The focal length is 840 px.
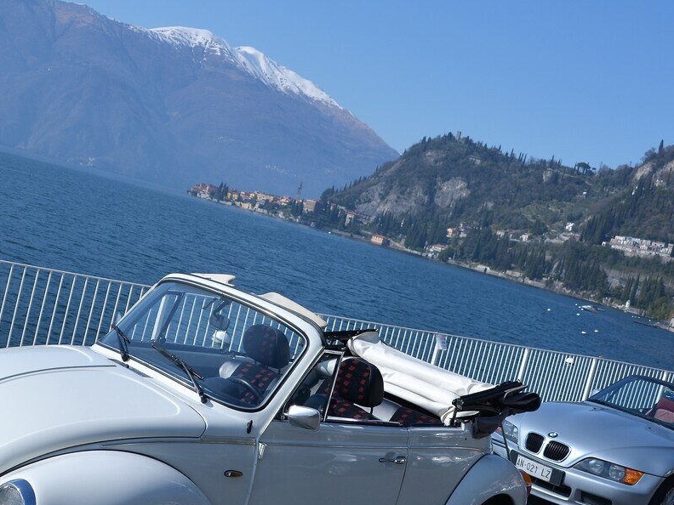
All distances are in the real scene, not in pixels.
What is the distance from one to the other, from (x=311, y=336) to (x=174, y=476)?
1218 mm

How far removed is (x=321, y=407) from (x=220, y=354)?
2.13 feet

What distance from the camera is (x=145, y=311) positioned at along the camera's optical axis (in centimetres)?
500

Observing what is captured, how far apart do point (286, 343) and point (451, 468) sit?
1.47 metres

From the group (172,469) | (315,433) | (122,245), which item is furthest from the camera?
(122,245)

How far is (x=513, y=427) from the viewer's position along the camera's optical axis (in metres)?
8.85

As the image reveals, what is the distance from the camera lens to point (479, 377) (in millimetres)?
13146

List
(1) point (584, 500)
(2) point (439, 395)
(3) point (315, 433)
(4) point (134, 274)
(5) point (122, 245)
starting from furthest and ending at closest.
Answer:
(5) point (122, 245)
(4) point (134, 274)
(1) point (584, 500)
(2) point (439, 395)
(3) point (315, 433)

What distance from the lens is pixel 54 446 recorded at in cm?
356

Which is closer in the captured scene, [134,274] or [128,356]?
[128,356]

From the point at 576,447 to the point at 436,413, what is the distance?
3472mm

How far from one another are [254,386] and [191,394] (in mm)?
345

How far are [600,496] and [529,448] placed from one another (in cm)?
84

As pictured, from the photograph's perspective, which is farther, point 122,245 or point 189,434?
point 122,245

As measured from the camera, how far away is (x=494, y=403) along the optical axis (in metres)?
5.68

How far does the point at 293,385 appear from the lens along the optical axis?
4.40 metres

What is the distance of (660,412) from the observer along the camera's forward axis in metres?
9.49

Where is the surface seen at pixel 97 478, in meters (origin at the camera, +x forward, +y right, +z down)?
(3.45, -1.01, 0.95)

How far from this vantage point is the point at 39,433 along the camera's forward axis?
141 inches

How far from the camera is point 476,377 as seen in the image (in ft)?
42.7

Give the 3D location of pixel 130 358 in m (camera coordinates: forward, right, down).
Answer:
(4.64, -1.16, 0.60)

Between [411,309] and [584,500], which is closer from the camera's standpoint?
[584,500]

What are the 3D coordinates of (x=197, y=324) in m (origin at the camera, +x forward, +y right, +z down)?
(4.98, -0.84, 0.43)
